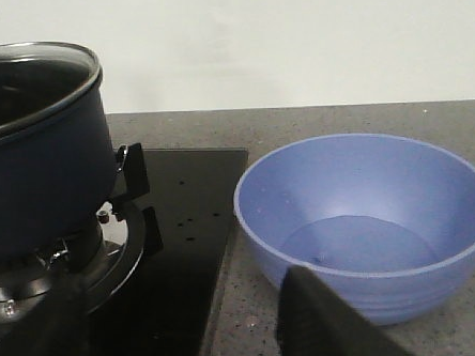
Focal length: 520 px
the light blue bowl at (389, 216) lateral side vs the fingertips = Right
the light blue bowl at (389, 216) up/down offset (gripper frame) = Down 0.097 meters
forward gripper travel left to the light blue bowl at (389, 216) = 0.241 meters
